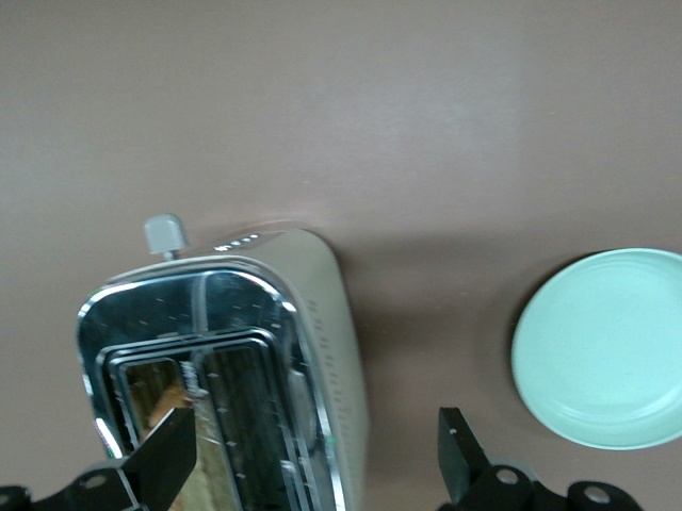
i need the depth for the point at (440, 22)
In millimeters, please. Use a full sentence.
The point at (440, 22) sits 362 mm from the camera.
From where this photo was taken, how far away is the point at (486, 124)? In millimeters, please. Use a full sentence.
The distance from the camera to the point at (486, 124) is 374 mm.
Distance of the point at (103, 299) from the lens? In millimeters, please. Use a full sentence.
Along the camera's viewing axis, the point at (103, 299) is 245 mm out.
